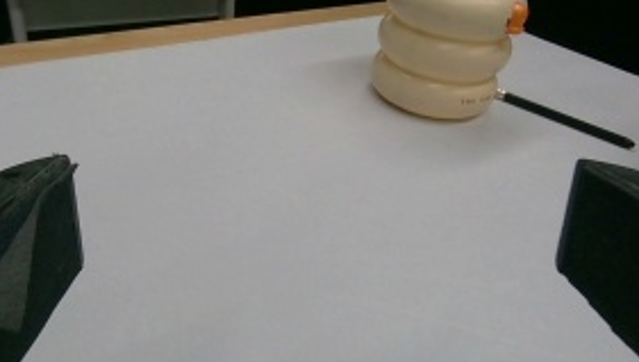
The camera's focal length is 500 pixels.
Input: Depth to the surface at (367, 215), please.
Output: 11.3 in.
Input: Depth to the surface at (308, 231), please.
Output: 10.6 in.
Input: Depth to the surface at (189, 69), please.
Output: 16.3 in.
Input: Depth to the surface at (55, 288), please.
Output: 3.0 in.
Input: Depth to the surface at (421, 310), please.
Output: 9.4 in.
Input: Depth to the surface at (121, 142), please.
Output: 12.2 in.
